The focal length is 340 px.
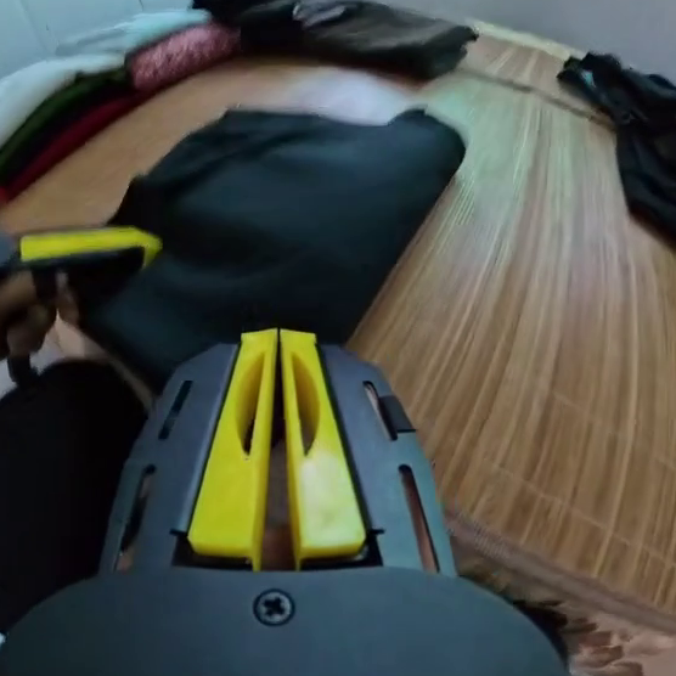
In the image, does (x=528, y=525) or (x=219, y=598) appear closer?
(x=219, y=598)

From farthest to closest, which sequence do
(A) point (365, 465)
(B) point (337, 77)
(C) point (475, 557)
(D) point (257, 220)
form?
(B) point (337, 77)
(D) point (257, 220)
(C) point (475, 557)
(A) point (365, 465)

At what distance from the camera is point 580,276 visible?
0.908 feet

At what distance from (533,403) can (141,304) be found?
0.939 ft

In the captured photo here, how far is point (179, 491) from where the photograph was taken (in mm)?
62

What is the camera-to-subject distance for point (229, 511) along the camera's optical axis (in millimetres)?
61

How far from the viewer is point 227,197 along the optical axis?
0.893 feet

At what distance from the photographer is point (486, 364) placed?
23.1cm

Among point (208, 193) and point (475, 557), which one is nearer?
point (475, 557)

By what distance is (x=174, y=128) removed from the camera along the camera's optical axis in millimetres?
468

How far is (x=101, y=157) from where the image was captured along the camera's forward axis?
449 mm

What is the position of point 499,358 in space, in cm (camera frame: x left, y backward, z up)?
(-11.7, -23.4, -1.3)

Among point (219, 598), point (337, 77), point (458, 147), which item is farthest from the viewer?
point (337, 77)

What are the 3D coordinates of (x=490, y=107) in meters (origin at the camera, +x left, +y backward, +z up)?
(-0.266, -0.468, 0.376)

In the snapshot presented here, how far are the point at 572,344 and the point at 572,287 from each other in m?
0.063

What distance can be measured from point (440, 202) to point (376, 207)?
4.00 inches

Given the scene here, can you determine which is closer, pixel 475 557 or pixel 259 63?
pixel 475 557

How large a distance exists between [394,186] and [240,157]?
160mm

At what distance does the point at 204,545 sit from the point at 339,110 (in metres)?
0.551

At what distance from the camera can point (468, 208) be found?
0.321 meters

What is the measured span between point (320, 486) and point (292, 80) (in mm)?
705

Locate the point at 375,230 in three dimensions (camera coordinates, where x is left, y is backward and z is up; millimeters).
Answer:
(-30, -255, 82)

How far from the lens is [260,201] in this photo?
0.267m
